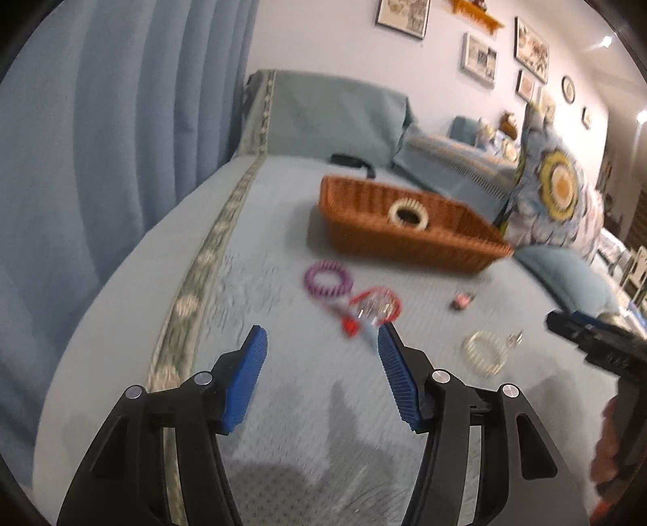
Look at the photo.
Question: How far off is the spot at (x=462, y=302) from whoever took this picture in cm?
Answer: 25.2

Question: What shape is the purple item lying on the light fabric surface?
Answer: It is a ring shape with a coiled look.

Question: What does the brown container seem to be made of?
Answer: It seems to be made of woven wicker.

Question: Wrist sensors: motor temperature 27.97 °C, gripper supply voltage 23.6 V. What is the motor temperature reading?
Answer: 27.97 °C

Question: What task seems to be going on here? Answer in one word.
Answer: Tidying

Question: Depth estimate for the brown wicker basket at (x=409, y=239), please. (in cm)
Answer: 27.6

